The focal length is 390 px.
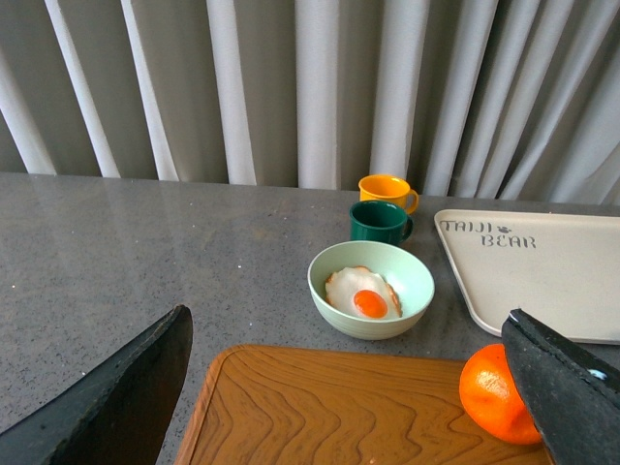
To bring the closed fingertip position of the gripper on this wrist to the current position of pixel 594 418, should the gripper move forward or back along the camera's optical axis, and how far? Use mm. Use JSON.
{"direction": "back", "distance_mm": 31}

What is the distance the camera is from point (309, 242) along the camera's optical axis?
1.834 feet

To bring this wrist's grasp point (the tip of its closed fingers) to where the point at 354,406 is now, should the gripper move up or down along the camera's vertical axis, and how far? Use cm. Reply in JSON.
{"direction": "down", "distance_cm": 12.1}

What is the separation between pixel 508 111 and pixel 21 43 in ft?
2.594

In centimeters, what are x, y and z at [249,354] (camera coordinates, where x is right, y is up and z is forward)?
(-5.8, -11.2, 37.4)

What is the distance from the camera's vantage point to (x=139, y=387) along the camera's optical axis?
0.244 ft

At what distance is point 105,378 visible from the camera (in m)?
0.071

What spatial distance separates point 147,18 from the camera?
555 millimetres

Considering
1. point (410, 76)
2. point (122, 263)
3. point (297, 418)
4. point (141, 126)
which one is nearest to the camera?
point (297, 418)

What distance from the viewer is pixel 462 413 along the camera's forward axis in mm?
323

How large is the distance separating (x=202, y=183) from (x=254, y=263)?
0.928ft

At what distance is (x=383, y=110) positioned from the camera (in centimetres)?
62.2

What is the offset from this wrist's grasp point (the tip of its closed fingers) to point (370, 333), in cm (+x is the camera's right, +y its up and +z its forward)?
(4.9, -6.8, 26.2)

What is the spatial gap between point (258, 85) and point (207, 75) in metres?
0.094

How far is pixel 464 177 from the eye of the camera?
2.240 feet

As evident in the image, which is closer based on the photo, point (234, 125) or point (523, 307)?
point (523, 307)

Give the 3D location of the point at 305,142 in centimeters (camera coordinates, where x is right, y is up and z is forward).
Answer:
(-0.6, 16.4, 66.5)

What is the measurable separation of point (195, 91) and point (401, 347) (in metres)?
0.532

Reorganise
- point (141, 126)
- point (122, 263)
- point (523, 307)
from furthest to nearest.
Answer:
point (141, 126) > point (122, 263) > point (523, 307)

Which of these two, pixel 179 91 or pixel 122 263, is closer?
pixel 122 263

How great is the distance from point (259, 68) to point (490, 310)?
48.1 centimetres

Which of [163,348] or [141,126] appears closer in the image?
[163,348]

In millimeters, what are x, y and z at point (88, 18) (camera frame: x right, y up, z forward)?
(-336, 334, 584)

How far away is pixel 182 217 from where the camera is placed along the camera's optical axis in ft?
2.034

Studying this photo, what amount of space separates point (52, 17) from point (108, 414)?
2.310 feet

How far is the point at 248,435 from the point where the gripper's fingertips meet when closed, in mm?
250

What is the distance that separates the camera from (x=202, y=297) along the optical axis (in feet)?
1.497
